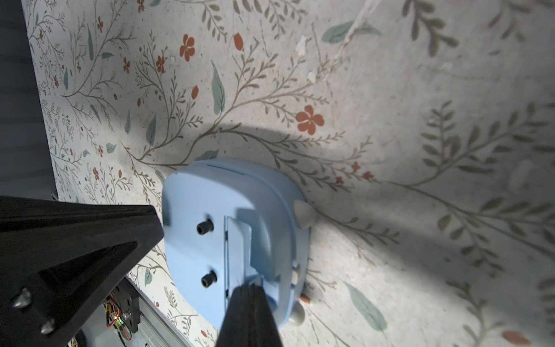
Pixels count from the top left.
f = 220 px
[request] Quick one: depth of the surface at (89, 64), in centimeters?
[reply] 24.4
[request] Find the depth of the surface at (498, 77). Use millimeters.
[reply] 84
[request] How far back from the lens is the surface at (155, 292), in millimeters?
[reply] 258
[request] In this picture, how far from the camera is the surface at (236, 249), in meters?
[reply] 0.106
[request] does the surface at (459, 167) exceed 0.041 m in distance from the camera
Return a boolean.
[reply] true
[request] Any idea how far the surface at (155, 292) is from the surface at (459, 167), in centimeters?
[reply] 30.4
